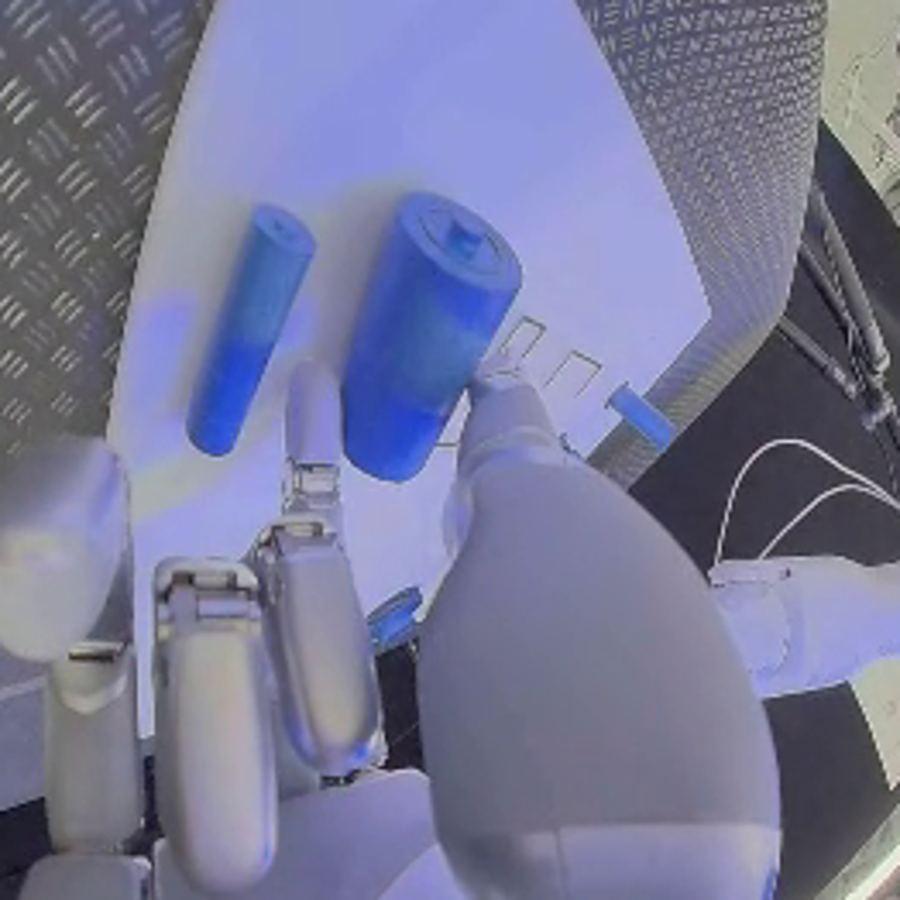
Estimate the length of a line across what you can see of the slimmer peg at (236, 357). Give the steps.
Real size ~ 4.9 cm
Opposite edges: (202, 449), (290, 214)
Size in pixels = sqrt((290 - 202)**2 + (449 - 214)**2) = 251 px
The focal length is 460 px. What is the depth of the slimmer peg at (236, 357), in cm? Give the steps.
Distance from the camera = focal length * real size / size in pixels = 460 * 4.9 / 251 = 9.0 cm
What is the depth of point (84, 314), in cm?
8.4
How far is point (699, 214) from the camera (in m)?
0.18
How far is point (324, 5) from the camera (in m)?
0.06
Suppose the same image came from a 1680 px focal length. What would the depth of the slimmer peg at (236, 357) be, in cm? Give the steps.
Distance from the camera = focal length * real size / size in pixels = 1680 * 4.9 / 251 = 32.8 cm
